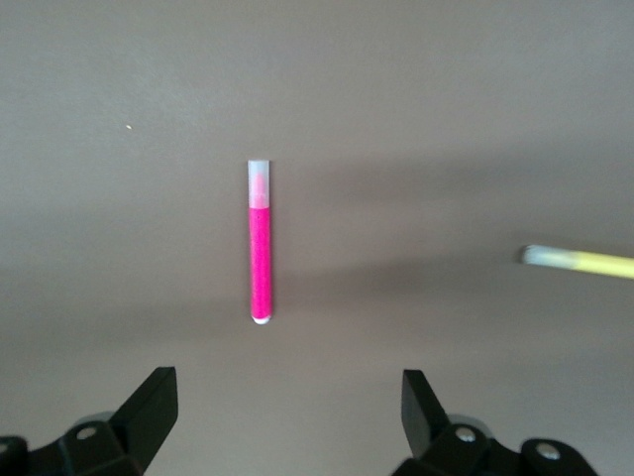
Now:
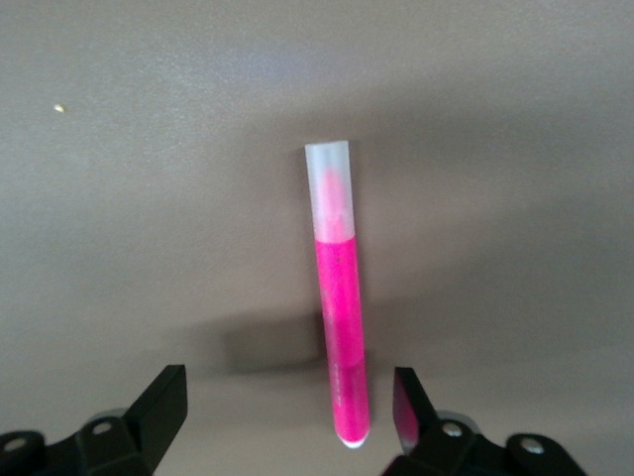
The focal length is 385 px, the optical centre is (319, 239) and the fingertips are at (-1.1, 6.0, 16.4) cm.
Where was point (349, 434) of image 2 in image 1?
[258, 313]
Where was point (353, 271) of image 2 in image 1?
[266, 225]
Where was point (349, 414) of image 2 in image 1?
[259, 299]
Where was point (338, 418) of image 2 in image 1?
[253, 306]
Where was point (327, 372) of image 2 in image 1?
[250, 280]
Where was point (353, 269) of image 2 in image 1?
[266, 224]
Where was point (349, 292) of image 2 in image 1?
[263, 235]
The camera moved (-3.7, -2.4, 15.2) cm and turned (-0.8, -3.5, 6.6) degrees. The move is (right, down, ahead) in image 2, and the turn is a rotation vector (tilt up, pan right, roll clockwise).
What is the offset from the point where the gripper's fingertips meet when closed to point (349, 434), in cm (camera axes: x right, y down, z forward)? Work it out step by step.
Same point in image 1: (258, 313)
Lens distortion: small
Corrected for the turn = (258, 313) rotated by (0.8, 3.5, -6.6) degrees = (290, 312)
Parallax in y = 312 - 434 = -122 px
Pixels from centre = 312 - 239 = 73 px
Depth = (focal length × move down - pixels from centre × move ahead) / parallax = (385 × (-2.4) - 73 × 15.2) / (-122) = (-924 - 1109.6) / (-122) = -2033.6 / (-122) = 16.7 cm
Right of the camera = (x - centre x) × depth / focal length = (349 - 319) × 16.7 / 385 = 1.3 cm
Down from the camera = (y - centre y) × depth / focal length = (434 - 239) × 16.7 / 385 = 8.5 cm
Offset = (right, down, depth) - fingertips = (1.3, 8.5, 16.7) - (-1.1, 6.0, 16.4) = (2.4, 2.5, 0.3) cm
Is that point where the fingertips would close? no
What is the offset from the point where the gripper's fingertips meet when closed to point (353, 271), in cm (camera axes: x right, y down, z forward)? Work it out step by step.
Same point in image 1: (266, 225)
Lens distortion: small
Corrected for the turn = (266, 225) rotated by (0.8, 3.5, -6.6) degrees = (288, 225)
Parallax in x = 288 - 353 = -65 px
Pixels from centre = 288 - 319 = -31 px
Depth = (focal length × move right - pixels from centre × move ahead) / parallax = (385 × (-3.7) - (-31) × 15.2) / (-65) = (-1424.5 - (-471.2)) / (-65) = -953.3 / (-65) = 14.7 cm
Right of the camera = (x - centre x) × depth / focal length = (353 - 319) × 14.7 / 385 = 1.3 cm
Down from the camera = (y - centre y) × depth / focal length = (271 - 239) × 14.7 / 385 = 1.2 cm
Offset = (right, down, depth) - fingertips = (1.3, 1.2, 14.7) - (-1.1, 6.0, 16.4) = (2.4, -4.8, -1.7) cm
Is that point where the fingertips would close? no
